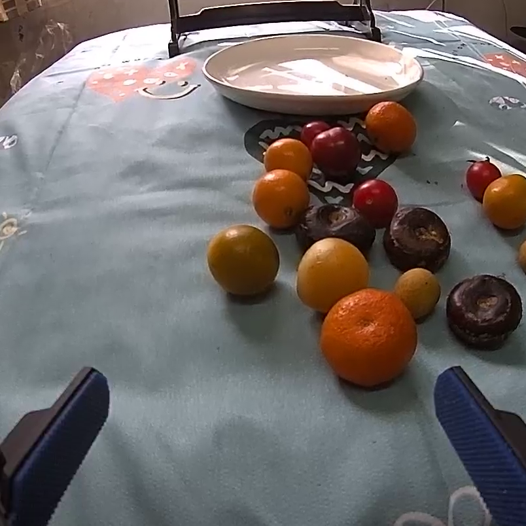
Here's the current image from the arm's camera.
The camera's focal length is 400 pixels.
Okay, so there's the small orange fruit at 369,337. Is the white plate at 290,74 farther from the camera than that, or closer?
Farther
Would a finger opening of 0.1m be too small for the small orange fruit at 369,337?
No
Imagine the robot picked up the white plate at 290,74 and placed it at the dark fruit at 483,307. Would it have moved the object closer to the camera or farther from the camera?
Closer
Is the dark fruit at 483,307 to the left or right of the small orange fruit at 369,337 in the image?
Right
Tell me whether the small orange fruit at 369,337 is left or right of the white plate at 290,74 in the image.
Right
